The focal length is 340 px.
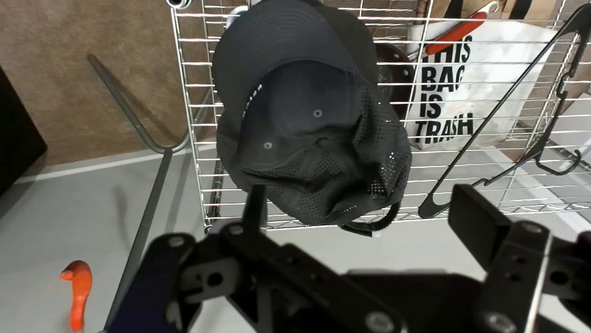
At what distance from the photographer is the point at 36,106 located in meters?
1.38

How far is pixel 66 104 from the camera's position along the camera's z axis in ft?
4.58

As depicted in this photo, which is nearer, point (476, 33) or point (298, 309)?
point (298, 309)

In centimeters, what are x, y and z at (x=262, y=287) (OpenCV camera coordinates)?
(-1.0, 3.4, 9.6)

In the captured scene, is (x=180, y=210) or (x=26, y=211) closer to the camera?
(x=180, y=210)

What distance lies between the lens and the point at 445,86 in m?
0.79

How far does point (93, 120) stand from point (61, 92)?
0.15 metres

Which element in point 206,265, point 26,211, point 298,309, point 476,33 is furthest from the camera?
point 26,211

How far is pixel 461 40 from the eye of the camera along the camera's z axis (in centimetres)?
74.7

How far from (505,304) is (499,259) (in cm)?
2.2

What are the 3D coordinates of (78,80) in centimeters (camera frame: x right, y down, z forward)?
(-87.6, -34.5, 135.5)

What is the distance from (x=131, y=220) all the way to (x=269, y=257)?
121.9 centimetres

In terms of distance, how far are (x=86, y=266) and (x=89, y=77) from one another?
45.50 inches

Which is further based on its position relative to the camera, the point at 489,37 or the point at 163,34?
the point at 163,34

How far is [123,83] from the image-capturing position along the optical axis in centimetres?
138.7

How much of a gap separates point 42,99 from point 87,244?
2.249 feet

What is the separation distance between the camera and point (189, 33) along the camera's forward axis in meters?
1.33

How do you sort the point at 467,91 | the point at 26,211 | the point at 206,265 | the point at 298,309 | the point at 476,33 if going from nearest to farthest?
the point at 298,309, the point at 206,265, the point at 476,33, the point at 467,91, the point at 26,211

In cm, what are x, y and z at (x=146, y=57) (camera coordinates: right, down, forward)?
(-60.3, -43.9, 135.2)

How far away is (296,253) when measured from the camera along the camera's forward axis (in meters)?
0.10

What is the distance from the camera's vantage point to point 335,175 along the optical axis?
0.42 meters

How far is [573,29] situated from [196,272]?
0.66 metres

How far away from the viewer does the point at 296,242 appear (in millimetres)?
990
